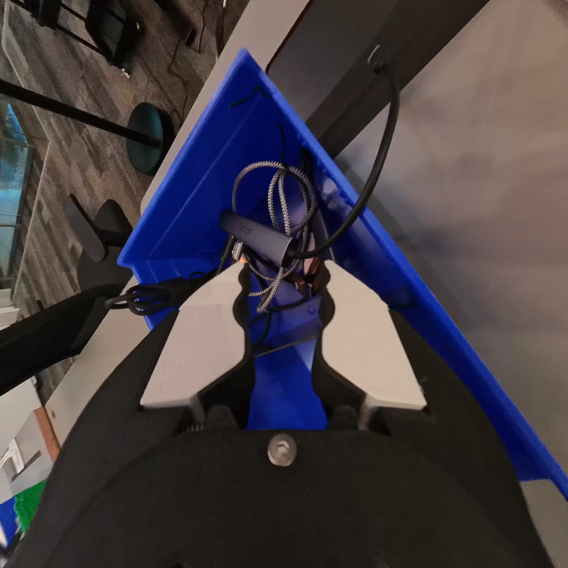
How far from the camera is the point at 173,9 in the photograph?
3.861 ft

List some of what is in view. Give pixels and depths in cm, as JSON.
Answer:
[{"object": "blue bin", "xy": [190, 196], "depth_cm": 20.7}, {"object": "grey hub", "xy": [256, 236], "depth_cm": 18.5}, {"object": "grey table", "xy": [491, 215], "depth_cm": 16.8}]

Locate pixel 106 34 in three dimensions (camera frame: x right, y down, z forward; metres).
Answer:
(-1.039, -1.457, 1.392)

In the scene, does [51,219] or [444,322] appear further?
[51,219]

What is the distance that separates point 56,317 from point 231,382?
0.841 meters

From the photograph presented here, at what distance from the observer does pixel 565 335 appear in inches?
6.17

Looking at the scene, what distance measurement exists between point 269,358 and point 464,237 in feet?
0.732

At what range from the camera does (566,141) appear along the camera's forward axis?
14.5 centimetres

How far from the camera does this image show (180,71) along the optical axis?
1.257m

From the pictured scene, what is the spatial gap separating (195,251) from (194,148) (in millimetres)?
137

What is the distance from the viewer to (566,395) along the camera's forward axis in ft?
0.526

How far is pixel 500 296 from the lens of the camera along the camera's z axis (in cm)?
17.1

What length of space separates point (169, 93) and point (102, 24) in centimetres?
61.2

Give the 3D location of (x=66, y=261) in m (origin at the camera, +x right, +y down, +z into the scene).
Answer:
(-2.148, -0.218, 2.356)

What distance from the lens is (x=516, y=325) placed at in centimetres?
16.9

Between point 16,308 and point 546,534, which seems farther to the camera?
point 16,308

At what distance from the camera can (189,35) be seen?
116.8 centimetres

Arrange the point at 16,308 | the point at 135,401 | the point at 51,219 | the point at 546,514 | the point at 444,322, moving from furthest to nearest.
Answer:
the point at 16,308, the point at 51,219, the point at 546,514, the point at 444,322, the point at 135,401
